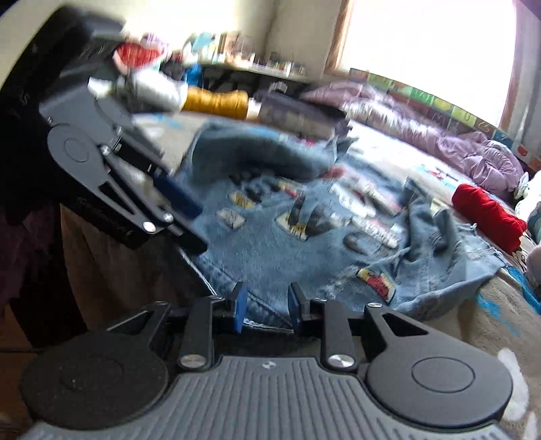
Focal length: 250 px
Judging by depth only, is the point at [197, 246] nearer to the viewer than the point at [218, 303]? no
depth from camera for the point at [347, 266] 0.20 m
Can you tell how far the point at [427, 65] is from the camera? 1.34 m
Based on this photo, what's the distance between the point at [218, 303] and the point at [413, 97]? 2.02 m
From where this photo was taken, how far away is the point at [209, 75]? 1.46 m
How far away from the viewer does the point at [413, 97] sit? 1.45 m
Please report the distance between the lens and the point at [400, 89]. 1.49 m
